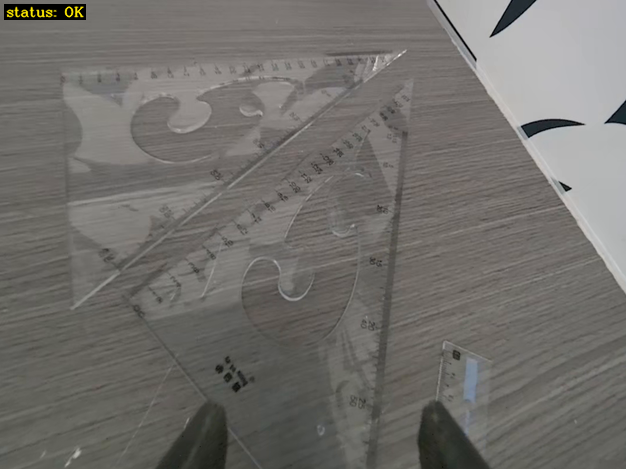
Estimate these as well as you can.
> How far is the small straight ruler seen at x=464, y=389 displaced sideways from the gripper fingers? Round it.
6 centimeters right.
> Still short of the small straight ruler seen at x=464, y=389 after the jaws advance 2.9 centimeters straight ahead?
Yes.
